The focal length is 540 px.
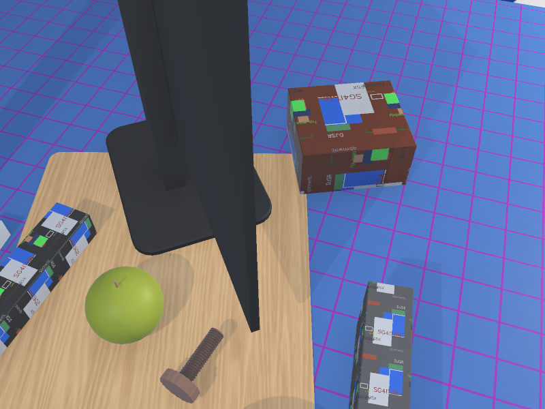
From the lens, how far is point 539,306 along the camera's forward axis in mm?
583

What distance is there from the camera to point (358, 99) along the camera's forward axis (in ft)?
2.245

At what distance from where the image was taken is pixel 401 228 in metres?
0.648

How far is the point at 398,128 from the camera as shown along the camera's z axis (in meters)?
0.651

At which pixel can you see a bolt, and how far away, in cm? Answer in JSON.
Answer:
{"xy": [191, 369], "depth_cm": 50.9}

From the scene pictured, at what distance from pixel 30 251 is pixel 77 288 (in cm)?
6.3

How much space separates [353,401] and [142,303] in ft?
0.697

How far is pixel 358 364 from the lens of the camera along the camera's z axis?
1.547 feet

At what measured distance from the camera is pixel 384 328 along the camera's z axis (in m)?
0.468

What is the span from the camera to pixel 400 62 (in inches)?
33.54

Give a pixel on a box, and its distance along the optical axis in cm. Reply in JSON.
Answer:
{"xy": [348, 137], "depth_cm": 64.2}

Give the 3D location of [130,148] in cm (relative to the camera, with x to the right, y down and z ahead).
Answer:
(-18.6, -7.3, 71.4)

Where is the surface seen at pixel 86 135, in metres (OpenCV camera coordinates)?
(-0.256, -0.094, 0.747)

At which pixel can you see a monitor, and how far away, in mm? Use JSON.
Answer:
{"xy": [208, 130], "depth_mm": 385}

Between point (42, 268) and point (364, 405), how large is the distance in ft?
1.160

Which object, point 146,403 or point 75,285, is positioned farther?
point 75,285

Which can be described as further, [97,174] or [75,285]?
[97,174]

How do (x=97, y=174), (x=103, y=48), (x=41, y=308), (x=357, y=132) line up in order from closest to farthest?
(x=41, y=308) → (x=357, y=132) → (x=97, y=174) → (x=103, y=48)

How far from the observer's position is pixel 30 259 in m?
0.573

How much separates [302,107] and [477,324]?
32.1 centimetres
